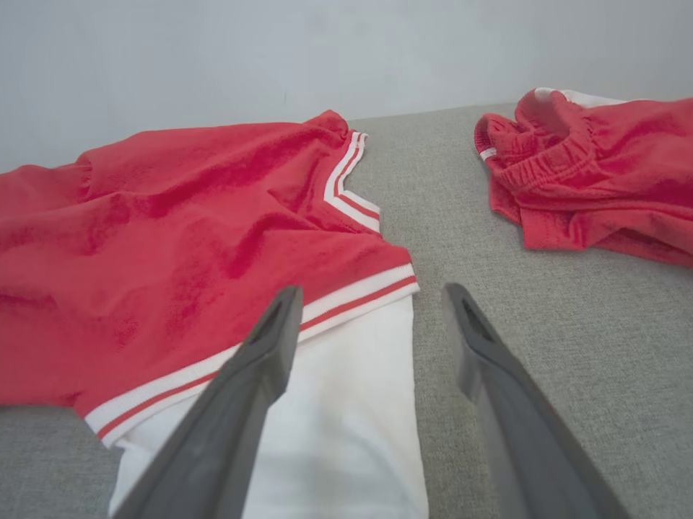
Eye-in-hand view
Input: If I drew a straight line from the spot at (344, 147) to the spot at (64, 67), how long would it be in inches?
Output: 21.2 inches
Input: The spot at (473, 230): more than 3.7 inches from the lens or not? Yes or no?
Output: yes
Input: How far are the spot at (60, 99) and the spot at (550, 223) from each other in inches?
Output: 29.3 inches
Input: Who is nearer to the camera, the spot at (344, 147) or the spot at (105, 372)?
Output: the spot at (105, 372)
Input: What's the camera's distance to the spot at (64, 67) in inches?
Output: 23.1 inches
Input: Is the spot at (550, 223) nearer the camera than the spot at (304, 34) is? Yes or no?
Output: yes
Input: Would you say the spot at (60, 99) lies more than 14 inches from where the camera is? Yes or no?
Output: yes
